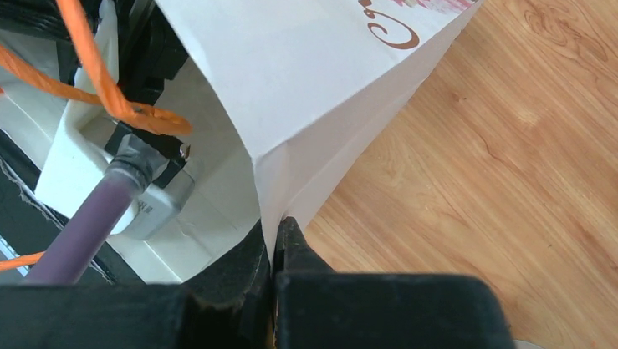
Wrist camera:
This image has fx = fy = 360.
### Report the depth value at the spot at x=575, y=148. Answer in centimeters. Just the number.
32.9

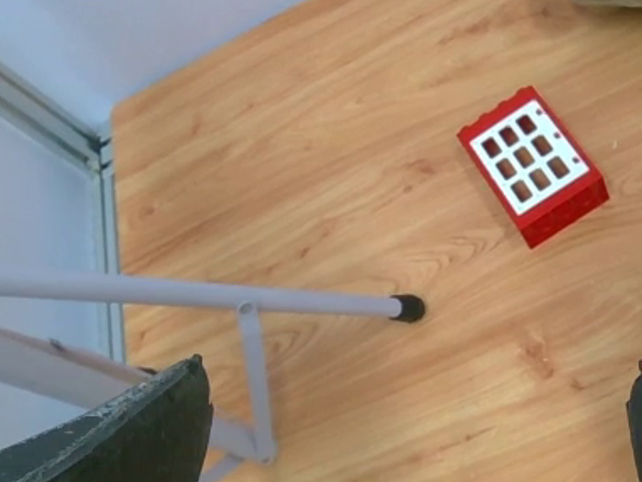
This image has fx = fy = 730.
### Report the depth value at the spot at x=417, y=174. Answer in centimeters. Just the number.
56.3

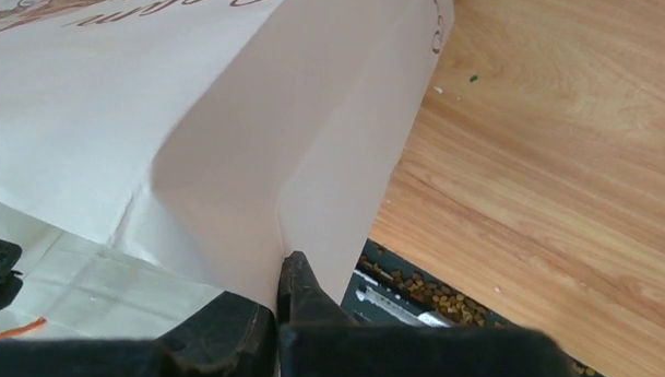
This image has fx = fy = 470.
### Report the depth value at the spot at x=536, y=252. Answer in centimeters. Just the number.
36.0

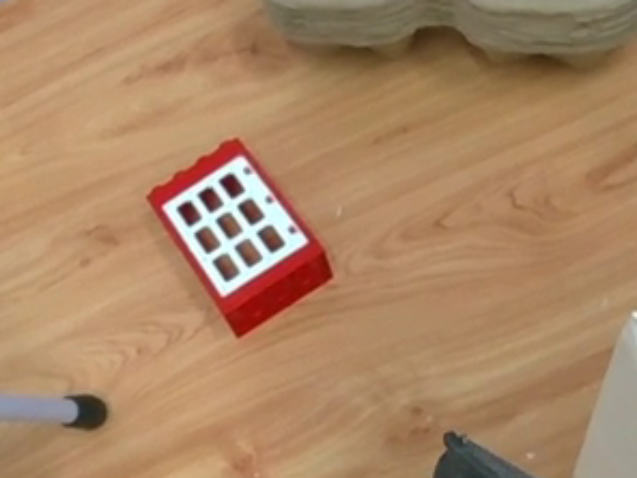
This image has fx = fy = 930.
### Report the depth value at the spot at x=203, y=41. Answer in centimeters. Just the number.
63.3

